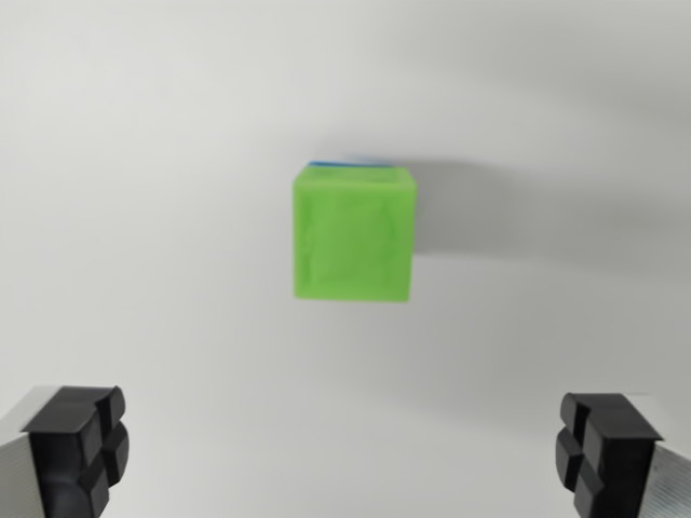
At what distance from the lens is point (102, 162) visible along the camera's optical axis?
33.9cm

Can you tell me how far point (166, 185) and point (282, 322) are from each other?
0.115 m

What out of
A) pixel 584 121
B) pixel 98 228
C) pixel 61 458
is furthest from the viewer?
pixel 98 228

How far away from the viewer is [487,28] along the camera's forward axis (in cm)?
31.5

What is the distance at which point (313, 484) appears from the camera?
40.3cm

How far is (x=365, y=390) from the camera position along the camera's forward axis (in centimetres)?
38.1

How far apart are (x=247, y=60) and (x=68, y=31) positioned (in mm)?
104

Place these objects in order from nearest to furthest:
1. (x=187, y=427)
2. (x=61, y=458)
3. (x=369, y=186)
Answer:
(x=61, y=458) < (x=369, y=186) < (x=187, y=427)

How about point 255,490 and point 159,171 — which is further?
point 255,490

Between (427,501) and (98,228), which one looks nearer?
(98,228)

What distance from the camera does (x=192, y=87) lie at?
326 mm

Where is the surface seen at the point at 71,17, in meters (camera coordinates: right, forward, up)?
(-0.162, 0.316, 0.140)

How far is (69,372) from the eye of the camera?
380 mm

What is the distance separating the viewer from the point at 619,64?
31.9 cm

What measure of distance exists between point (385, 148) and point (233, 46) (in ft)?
0.349

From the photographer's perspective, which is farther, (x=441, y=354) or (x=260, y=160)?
(x=441, y=354)

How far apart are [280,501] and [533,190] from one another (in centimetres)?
28.6

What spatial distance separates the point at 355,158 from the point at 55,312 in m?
0.225

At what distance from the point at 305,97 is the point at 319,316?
141 millimetres

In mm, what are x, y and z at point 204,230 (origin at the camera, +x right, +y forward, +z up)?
(-95, 350, 19)

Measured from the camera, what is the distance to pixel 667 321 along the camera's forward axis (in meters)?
0.363

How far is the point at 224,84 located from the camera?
0.325m

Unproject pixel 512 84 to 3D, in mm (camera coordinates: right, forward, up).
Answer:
(93, 323, 104)
